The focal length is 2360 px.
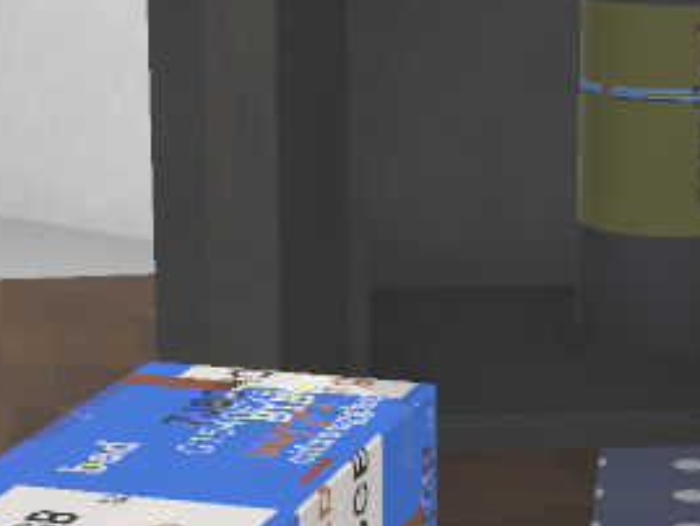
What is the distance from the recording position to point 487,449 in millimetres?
711

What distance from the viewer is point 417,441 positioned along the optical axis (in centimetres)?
49.5

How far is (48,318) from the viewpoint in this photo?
880 millimetres

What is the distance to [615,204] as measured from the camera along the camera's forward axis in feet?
2.537

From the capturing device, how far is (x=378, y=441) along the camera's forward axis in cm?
46.7
